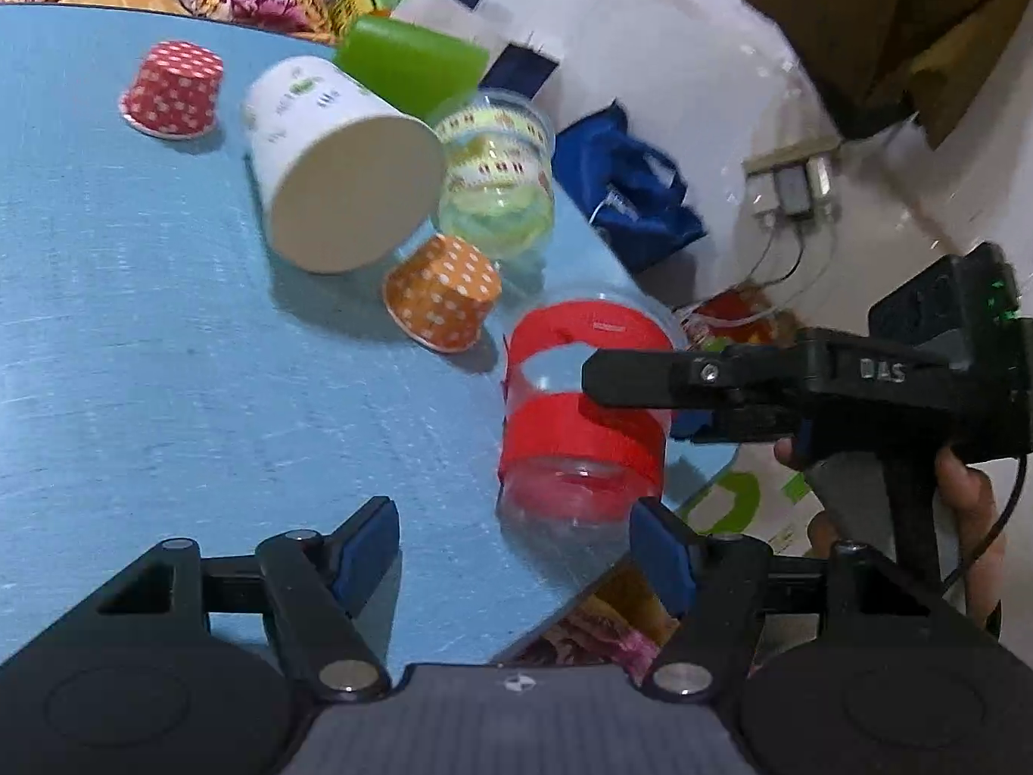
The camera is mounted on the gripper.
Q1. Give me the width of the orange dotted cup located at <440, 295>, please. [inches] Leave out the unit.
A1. 1.8

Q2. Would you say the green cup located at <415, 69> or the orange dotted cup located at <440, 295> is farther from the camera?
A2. green cup

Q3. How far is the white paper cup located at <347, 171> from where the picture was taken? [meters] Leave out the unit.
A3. 0.178

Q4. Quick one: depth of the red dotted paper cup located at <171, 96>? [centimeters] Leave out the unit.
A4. 18.9

